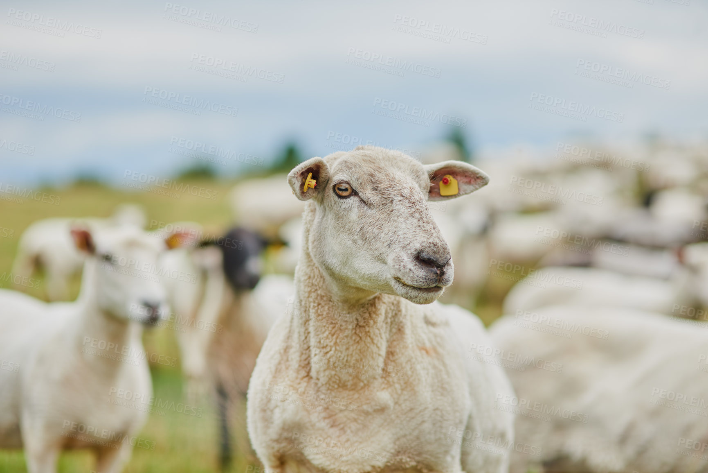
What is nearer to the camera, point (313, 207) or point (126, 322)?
point (313, 207)

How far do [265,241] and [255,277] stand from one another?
933mm

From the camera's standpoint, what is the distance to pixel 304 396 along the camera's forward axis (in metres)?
3.02

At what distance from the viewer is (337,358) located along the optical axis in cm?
304

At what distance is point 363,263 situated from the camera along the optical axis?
2.87 meters

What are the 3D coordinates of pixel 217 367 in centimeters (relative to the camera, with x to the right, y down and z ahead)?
(-148, 143, 647)

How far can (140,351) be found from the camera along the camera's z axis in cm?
514

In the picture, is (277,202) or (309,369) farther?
(277,202)

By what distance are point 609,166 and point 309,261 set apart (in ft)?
101

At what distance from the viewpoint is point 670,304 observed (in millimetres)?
8844

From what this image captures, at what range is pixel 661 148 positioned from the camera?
33.2 meters

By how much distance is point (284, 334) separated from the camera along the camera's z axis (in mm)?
3316

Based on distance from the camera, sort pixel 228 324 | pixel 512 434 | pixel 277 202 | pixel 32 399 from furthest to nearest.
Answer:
pixel 277 202, pixel 228 324, pixel 32 399, pixel 512 434

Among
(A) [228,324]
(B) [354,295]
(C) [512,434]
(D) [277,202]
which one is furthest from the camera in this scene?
(D) [277,202]

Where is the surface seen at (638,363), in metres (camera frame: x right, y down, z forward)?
(2.59, 1.16, 5.41)

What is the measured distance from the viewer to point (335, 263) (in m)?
2.99

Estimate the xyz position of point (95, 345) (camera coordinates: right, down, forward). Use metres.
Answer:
(-2.12, 0.89, 4.86)

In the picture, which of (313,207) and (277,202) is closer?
(313,207)

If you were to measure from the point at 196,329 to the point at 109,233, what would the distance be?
102 inches

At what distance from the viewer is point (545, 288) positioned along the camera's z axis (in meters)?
10.2

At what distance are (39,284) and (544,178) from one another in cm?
2363

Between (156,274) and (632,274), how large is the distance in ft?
38.4

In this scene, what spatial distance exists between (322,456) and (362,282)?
0.87m
